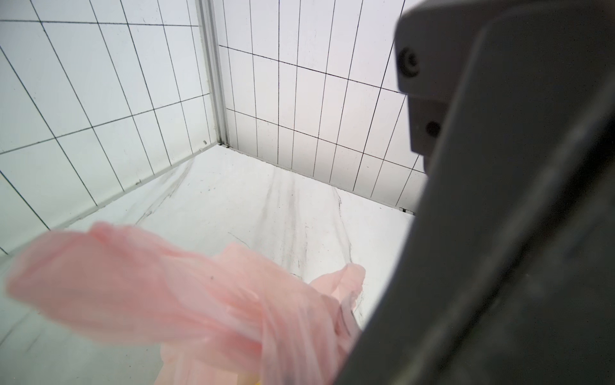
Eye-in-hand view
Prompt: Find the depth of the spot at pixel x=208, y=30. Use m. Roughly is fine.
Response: 0.57 m, roughly.

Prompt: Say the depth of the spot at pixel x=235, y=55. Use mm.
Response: Looks like 604 mm.

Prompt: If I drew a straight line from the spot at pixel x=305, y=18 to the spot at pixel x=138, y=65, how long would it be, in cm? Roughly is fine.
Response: It comes to 38 cm.

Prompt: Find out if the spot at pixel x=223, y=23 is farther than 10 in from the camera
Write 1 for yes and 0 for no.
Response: 1

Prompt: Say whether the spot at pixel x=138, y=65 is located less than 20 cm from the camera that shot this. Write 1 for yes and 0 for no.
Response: 0

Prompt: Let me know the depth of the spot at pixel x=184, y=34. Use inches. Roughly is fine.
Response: Its depth is about 21 in.

